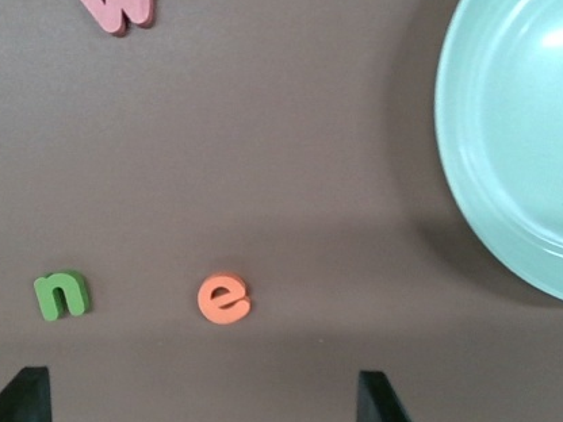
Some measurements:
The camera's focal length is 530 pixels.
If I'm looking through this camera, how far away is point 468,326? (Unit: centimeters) Point 468,326 sits about 28.2 cm away.
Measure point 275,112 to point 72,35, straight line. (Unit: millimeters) Roughly 108 mm.
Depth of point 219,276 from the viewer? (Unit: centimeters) I'd say 26.7 cm.
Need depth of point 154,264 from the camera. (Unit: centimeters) I'd say 27.0 cm.
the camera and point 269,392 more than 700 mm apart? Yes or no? no
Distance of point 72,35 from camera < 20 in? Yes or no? yes
